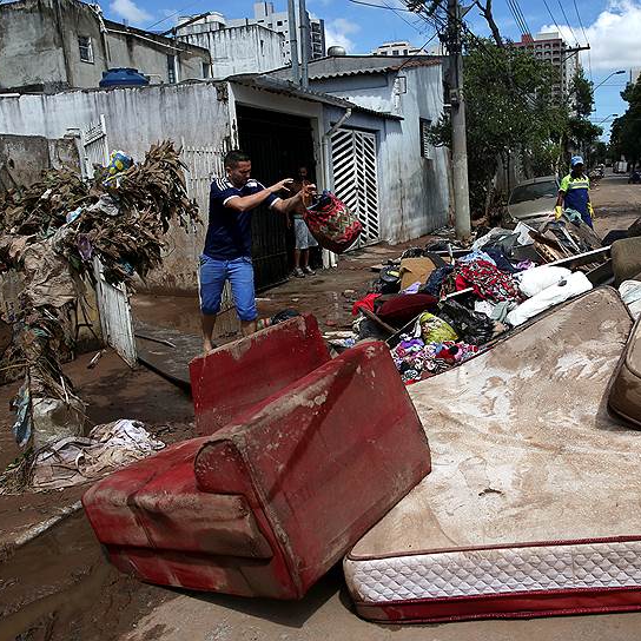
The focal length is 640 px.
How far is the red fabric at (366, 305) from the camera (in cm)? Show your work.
Endpoints: (352, 314), (381, 294)
Physical size ≈ 38.4 cm
Size in pixels = √((381 - 352)² + (314 - 294)²) = 35 px
Distance = focal length × physical size / size in pixels = 640 × 38.4 / 35 = 702.2 cm
